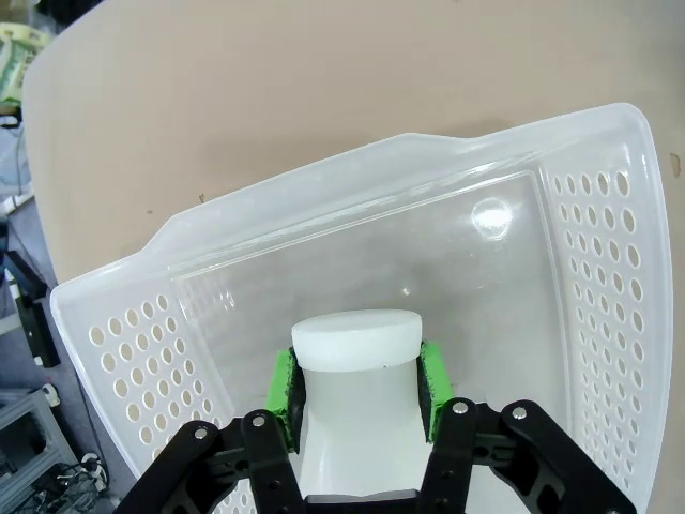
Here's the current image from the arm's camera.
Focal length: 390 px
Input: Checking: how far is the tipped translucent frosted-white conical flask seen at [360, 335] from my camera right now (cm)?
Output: 13.3cm
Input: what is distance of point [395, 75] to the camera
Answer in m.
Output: 0.156m
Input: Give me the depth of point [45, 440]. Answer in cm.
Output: 123.5cm
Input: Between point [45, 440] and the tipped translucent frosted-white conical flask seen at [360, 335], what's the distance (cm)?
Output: 189.2cm
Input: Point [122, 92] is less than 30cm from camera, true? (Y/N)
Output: Y
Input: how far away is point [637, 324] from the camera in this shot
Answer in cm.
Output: 10.6cm
